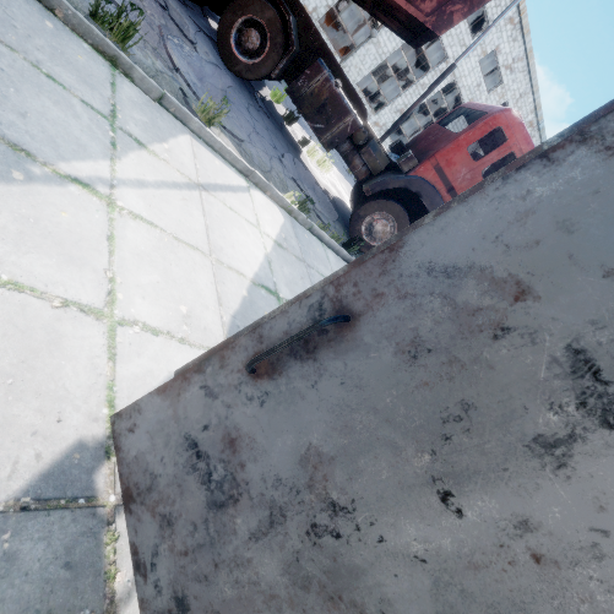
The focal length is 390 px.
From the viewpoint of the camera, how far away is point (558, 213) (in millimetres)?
1057

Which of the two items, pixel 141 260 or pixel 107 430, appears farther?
pixel 141 260

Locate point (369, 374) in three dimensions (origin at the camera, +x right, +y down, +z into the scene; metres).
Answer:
(0.19, 0.21, 1.23)

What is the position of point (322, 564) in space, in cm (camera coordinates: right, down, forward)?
(4, 78, 119)

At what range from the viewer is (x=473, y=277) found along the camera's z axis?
1.13m

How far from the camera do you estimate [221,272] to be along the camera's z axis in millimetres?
3535

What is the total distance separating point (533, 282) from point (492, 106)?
8.45m

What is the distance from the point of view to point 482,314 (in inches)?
43.4

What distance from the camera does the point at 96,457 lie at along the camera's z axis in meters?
1.76

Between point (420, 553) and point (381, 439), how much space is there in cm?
30

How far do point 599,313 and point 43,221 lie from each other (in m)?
2.56

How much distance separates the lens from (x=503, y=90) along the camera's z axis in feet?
91.4

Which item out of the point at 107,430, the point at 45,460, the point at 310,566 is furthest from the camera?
the point at 107,430

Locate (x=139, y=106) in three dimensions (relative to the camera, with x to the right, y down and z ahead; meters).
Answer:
(-1.68, -2.00, 3.80)

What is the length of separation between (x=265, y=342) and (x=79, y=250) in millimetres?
1554

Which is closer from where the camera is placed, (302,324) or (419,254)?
(419,254)

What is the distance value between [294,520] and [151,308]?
1769mm

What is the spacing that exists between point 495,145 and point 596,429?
35.3ft

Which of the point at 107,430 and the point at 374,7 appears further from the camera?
the point at 374,7

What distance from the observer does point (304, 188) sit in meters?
7.82

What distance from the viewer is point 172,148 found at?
3.93m

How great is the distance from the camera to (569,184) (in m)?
1.06

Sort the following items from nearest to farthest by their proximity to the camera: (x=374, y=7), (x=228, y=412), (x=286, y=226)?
(x=228, y=412) → (x=286, y=226) → (x=374, y=7)
